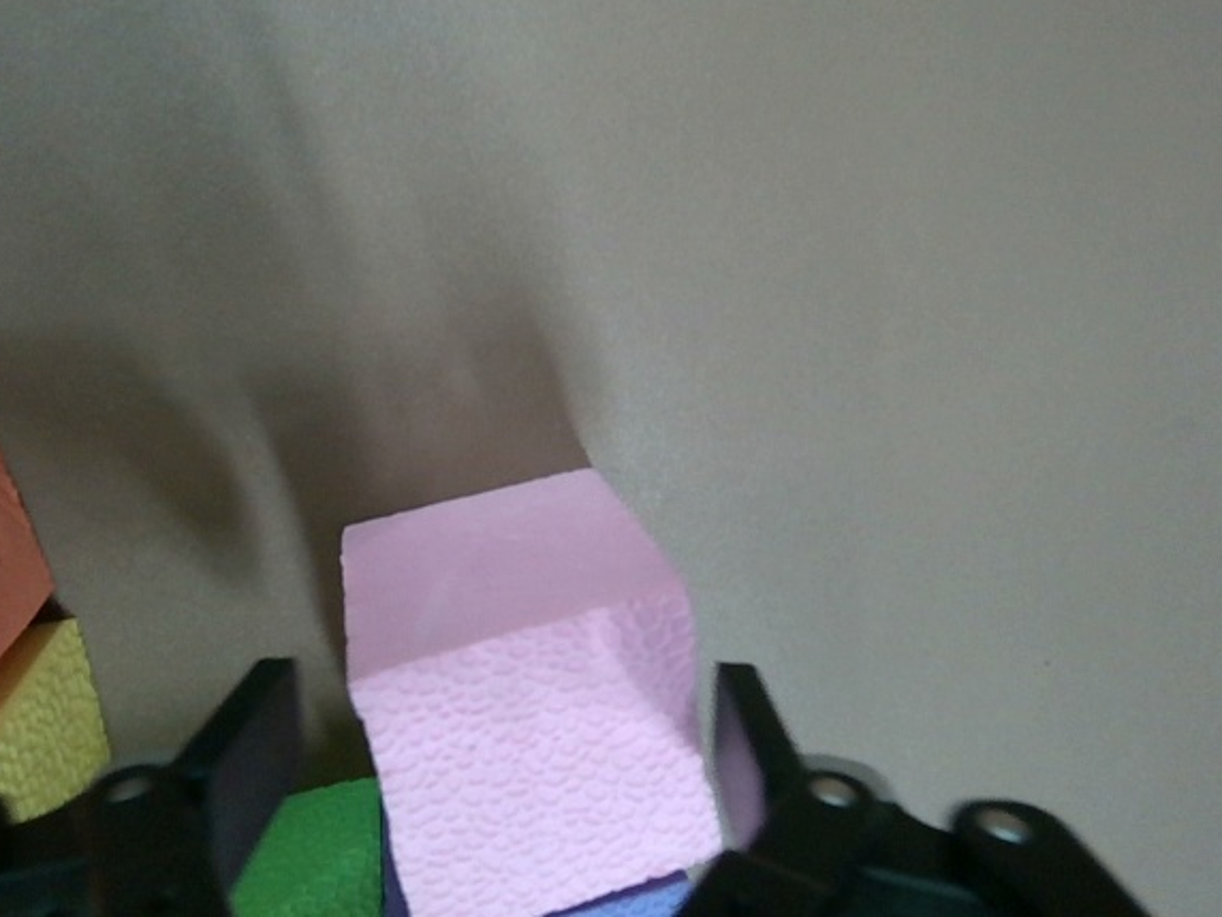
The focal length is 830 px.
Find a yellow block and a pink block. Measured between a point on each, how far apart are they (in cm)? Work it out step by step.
Yellow block: at (26, 740), depth: about 15.0 cm
Pink block: at (520, 623), depth: about 13.3 cm
Difference in the image plane: about 9.5 cm
Depth difference = 15.0 - 13.3 = 1.7 cm
Straight-line distance = sqrt(difference in the image plane^2 + depth difference^2) = sqrt(9.5^2 + 1.7^2) = 9.7 cm
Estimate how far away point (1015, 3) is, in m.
0.188
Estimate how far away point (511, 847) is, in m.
0.140
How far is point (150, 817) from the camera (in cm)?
10.3
